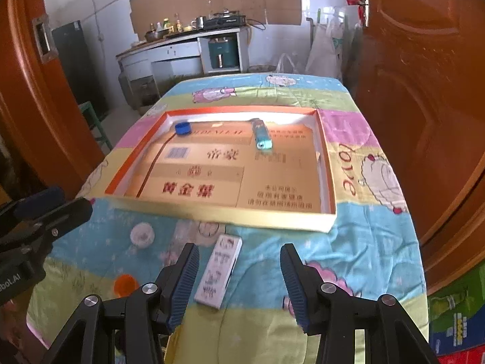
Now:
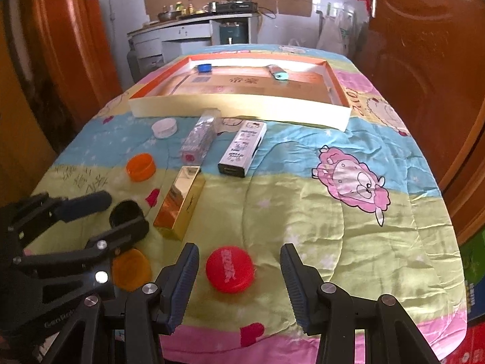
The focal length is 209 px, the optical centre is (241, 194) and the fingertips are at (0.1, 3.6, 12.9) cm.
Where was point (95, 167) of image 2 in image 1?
[87, 272]
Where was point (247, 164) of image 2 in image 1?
[220, 298]
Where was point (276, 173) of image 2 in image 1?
[247, 307]
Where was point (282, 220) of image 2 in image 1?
[249, 357]
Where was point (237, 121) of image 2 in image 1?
[213, 229]
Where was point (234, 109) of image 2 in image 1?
[210, 216]
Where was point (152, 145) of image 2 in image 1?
[134, 255]
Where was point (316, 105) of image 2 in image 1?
[296, 216]
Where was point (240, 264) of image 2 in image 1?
out of view
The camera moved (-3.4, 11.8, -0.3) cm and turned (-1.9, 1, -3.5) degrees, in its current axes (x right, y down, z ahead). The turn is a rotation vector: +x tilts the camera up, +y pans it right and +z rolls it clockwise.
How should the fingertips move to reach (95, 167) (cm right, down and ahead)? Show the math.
In image 1: (87, 272)
Lens distortion: too large to triangulate
Depth by eye: about 20.8 cm
Right of the camera: about -17.9 cm
Down from the camera: about -3.3 cm
From the fingertips = (right, down, depth) - fingertips = (-17.9, -3.3, 20.8) - (0.1, 3.6, 12.9) = (-18.0, -6.9, 7.9) cm
Between the fingers? no
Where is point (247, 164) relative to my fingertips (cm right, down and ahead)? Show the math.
In image 1: (220, 298)
Lens distortion: too large to triangulate
Depth by eye: about 18.4 cm
Right of the camera = (x - centre x) * depth / focal length = (247 - 241) * 18.4 / 209 = 0.5 cm
Down from the camera = (y - centre y) * depth / focal length = (164 - 194) * 18.4 / 209 = -2.6 cm
From the fingertips = (right, down, depth) - fingertips = (0.5, -2.6, 18.4) - (0.1, 3.6, 12.9) = (0.4, -6.2, 5.5) cm
Between the fingers? no
